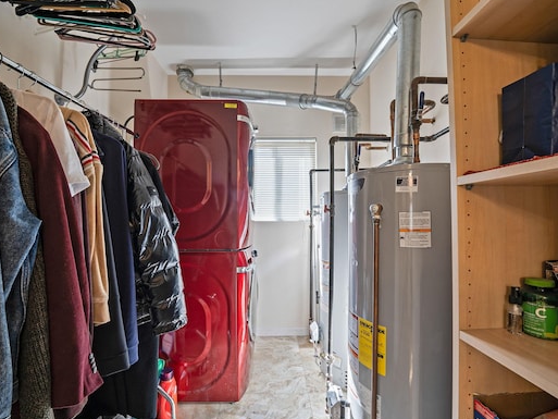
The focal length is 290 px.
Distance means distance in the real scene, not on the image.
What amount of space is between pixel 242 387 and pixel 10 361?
5.76ft

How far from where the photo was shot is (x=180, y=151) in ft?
6.24

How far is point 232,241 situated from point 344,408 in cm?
111

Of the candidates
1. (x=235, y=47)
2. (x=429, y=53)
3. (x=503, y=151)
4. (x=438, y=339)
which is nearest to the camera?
(x=503, y=151)

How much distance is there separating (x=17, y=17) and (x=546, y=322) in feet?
7.26

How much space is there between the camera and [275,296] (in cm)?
310

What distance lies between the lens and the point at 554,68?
64cm

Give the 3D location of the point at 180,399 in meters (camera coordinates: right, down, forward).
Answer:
(-0.68, 1.31, 1.96)

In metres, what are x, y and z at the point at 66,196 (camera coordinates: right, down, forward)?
(-0.54, -0.03, 0.74)

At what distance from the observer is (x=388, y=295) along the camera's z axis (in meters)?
1.03

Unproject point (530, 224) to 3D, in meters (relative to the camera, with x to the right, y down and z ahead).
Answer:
(0.71, 0.04, 0.81)

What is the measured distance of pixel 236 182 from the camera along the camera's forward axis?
1910 millimetres

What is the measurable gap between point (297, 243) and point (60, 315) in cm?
254

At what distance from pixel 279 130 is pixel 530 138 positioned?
8.59ft

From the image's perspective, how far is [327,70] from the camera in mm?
2919

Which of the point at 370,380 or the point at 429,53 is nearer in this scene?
the point at 370,380

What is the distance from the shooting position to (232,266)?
75.4 inches

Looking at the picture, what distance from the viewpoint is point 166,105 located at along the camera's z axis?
6.22ft

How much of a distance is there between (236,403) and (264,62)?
2.89 metres

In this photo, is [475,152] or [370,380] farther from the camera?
[370,380]

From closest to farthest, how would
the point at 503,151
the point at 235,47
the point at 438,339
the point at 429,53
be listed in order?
the point at 503,151, the point at 438,339, the point at 429,53, the point at 235,47

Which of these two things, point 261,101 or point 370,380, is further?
point 261,101

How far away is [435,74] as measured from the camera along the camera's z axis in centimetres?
184
